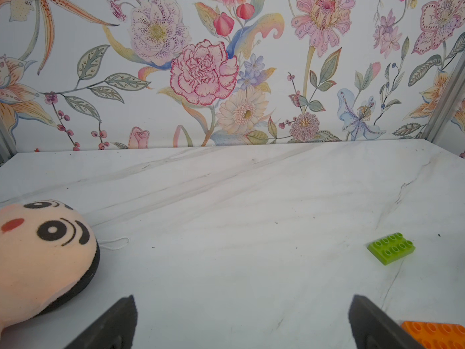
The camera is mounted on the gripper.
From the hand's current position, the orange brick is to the right.
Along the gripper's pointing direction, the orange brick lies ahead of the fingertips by 0.074 m.
